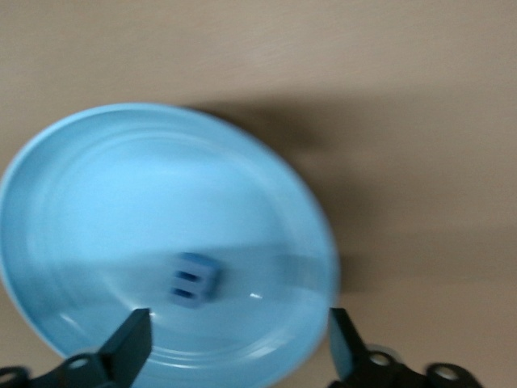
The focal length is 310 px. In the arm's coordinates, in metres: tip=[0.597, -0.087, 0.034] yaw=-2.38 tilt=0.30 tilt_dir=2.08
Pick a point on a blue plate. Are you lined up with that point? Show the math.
Blue plate: pixel (97, 186)
Going straight down, the gripper lands at: (248, 277)
Offset right in the picture ≈ -0.088 m
Offset up in the picture ≈ 0.059 m
Picture right, in the arm's axes = (cos(yaw), sin(yaw)) = (cos(-2.38), sin(-2.38)) = (-0.724, -0.690)
Picture up, in the arm's axes = (-sin(yaw), cos(yaw)) = (0.690, -0.724)
Move = offset right × picture right + offset up × picture up = -0.088 × (-0.724, -0.690) + 0.059 × (0.690, -0.724) = (0.104, 0.018) m
New position = tip + move = (0.597, -0.087) + (0.104, 0.018) = (0.701, -0.069) m
Length of the move = √(0.104² + 0.018²) = 0.106 m
Lined up (within 0.02 m)? 0.106 ≥ 0.02, so no
